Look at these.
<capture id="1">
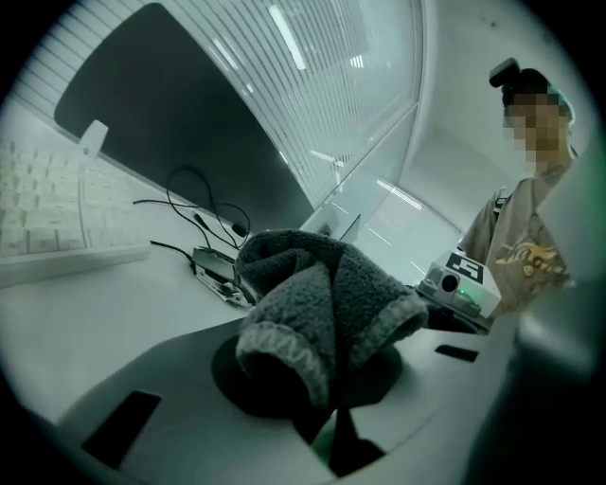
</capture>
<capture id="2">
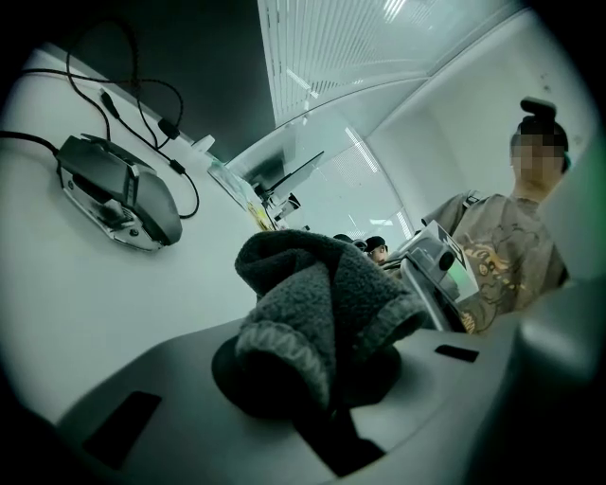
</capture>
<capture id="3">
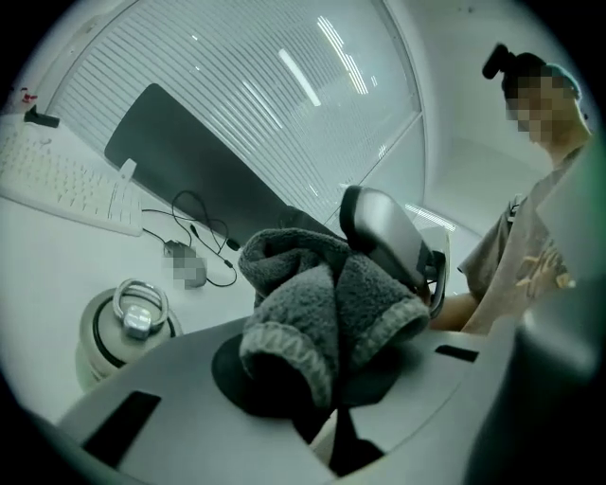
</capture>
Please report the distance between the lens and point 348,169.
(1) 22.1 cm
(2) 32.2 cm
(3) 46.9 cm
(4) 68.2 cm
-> 4
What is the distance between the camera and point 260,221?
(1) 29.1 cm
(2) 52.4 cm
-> 2
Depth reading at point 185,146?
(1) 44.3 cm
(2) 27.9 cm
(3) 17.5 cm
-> 2
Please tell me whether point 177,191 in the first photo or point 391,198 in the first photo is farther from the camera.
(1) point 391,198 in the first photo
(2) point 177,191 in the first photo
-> 1
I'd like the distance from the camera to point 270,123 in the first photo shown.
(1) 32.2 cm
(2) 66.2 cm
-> 1
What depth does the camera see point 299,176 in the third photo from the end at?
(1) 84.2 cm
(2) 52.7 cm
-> 2
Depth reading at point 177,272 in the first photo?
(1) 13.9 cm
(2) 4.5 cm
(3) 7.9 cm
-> 1
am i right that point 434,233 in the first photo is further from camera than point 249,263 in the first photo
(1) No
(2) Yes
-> 2
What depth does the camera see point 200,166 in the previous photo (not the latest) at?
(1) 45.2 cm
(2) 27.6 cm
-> 2
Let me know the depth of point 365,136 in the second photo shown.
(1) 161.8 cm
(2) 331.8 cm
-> 1
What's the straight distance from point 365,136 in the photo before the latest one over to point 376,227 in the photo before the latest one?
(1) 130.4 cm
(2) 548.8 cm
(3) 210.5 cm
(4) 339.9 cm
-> 1
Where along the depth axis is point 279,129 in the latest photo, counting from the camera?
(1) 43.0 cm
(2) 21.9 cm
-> 1
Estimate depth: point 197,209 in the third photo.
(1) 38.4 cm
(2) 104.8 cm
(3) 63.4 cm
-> 1
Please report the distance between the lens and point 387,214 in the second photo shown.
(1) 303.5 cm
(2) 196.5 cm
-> 2
